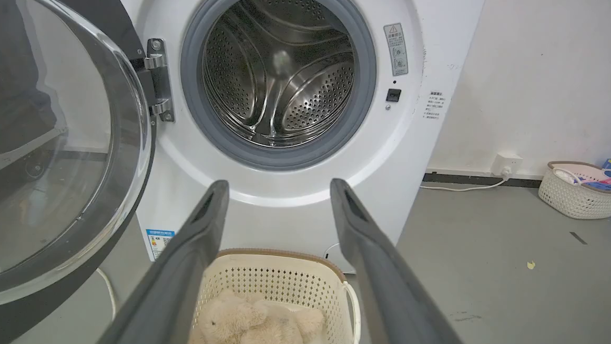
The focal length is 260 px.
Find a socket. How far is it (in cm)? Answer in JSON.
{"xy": [509, 159], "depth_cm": 104.1}
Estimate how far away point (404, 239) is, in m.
0.824
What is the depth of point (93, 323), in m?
0.544
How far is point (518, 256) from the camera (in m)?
0.776
